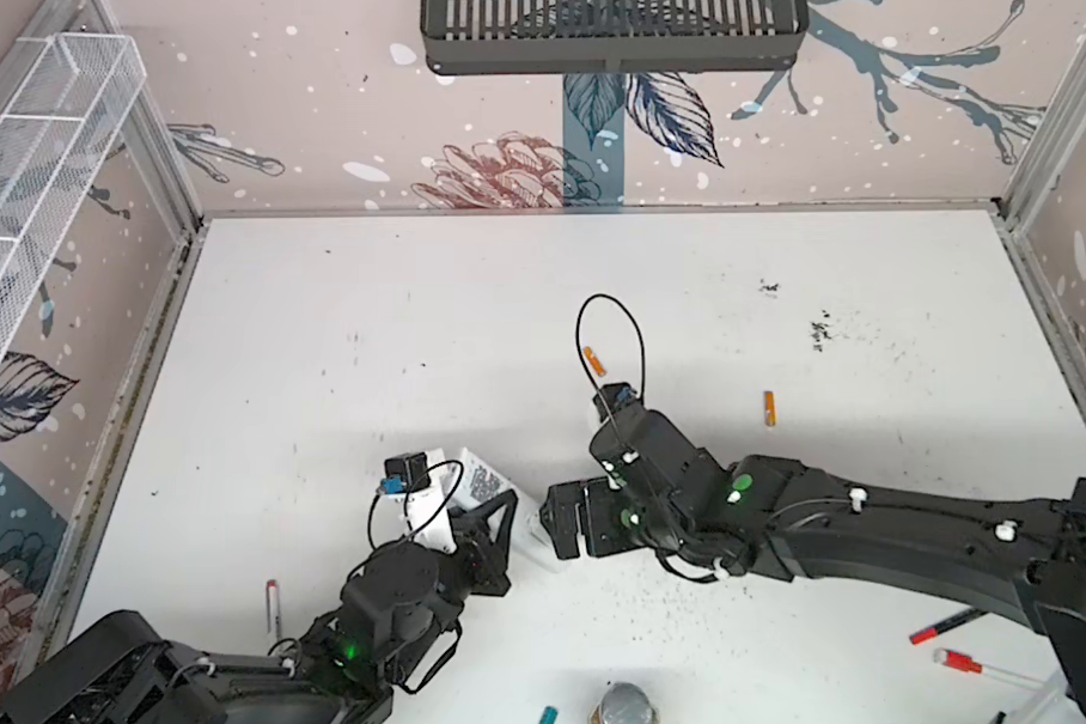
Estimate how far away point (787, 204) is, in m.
1.290
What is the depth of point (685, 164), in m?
1.247
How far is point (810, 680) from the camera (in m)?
0.836
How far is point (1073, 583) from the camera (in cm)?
44.8
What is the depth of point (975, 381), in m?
1.062
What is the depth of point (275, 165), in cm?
125.2
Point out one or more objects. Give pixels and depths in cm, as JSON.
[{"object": "silver metal binder clip", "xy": [624, 718], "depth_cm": 70.7}]
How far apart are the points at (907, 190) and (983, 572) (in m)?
0.885
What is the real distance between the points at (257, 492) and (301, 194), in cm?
47.2
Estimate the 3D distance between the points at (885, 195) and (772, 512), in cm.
81.4
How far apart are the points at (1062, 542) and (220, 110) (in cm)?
108.5
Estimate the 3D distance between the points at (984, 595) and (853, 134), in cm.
82.0
